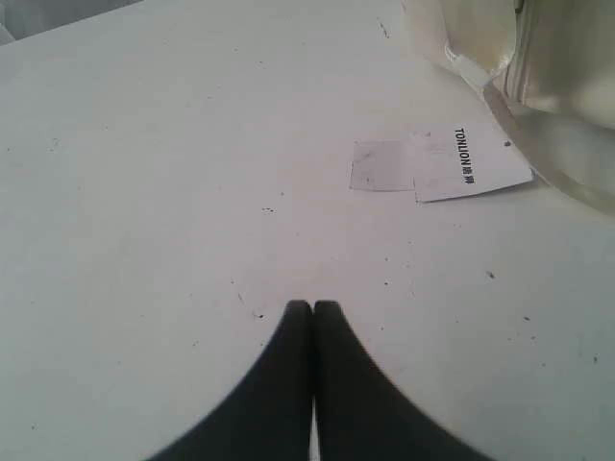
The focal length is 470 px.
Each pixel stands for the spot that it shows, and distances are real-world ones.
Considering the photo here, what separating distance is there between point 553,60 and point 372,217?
5.45 inches

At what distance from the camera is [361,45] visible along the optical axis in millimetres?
422

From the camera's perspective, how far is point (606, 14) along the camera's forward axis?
10.25 inches

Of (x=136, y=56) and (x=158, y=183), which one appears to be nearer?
(x=158, y=183)

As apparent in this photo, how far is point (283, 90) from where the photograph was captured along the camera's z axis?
1.313 ft

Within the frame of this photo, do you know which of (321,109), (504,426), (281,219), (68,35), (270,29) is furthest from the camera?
(68,35)

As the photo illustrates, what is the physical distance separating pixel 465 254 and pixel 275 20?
0.366m

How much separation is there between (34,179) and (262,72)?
21.6cm

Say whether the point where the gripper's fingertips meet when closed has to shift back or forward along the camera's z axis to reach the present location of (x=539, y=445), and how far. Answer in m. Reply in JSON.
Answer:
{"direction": "forward", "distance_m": 0.058}

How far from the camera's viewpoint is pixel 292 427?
0.067 m

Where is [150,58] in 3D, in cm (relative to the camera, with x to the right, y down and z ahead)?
(-16.9, -16.5, 51.9)

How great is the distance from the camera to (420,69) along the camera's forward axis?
14.65 inches

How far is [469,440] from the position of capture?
184 millimetres

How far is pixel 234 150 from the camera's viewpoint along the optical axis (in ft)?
1.171

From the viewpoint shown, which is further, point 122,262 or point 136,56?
point 136,56

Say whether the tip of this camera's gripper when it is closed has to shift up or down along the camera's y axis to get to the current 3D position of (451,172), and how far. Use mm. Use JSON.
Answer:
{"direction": "up", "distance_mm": 54}

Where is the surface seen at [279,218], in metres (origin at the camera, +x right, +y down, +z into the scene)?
(-0.017, 0.006, 0.294)

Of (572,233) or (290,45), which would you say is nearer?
(572,233)

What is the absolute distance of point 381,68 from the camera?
15.26 inches

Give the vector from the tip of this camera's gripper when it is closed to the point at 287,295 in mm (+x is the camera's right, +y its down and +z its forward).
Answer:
(-11, 14, 132)

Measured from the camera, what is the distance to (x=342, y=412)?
0.071 meters

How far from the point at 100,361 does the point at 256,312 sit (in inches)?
3.51

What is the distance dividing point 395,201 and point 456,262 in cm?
5.6

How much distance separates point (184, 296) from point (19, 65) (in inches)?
19.43

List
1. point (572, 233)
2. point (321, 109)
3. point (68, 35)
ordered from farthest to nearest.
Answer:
1. point (68, 35)
2. point (321, 109)
3. point (572, 233)

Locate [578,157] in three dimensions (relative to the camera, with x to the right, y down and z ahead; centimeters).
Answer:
(15.0, -2.9, 26.2)

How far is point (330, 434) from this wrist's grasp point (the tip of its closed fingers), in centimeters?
5.3
